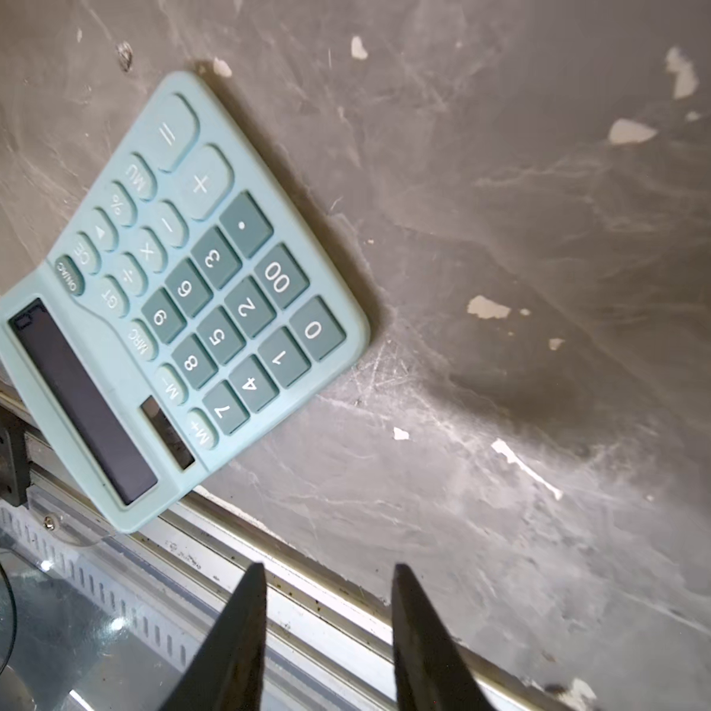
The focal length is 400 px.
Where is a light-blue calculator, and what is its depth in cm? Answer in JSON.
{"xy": [185, 317], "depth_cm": 16.3}
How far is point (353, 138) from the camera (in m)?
0.137
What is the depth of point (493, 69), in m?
0.115
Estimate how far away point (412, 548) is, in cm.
16.7
